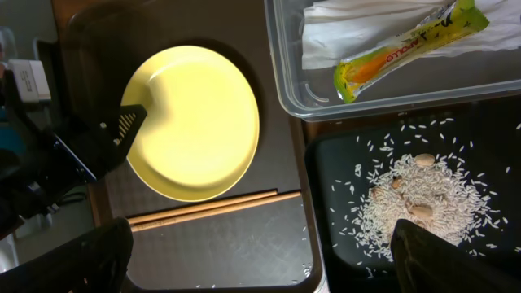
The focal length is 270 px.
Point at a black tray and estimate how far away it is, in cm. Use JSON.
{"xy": [487, 120], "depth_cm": 25.5}
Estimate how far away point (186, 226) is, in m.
0.34
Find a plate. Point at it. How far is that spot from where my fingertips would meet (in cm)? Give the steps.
Where the fingertips would meet: at (257, 242), depth ≈ 9.5 cm
Plate: at (194, 146), depth ≈ 33.1 cm
Ahead = object depth − fingertip depth = 33.1 − 9.5 = 23.6 cm
Right of the fingertips ≈ -8.0 cm
Down from the fingertips ≈ -3.3 cm
Distance = √(ahead² + right² + down²) = √(23.6² + (-8.0)² + (-3.3)²) = 25.1 cm
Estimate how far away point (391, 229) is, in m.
0.28
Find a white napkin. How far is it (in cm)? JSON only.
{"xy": [348, 24], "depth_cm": 25.7}
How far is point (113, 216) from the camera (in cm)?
36.9
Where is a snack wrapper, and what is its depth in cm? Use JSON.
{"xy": [458, 20], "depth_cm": 22.8}
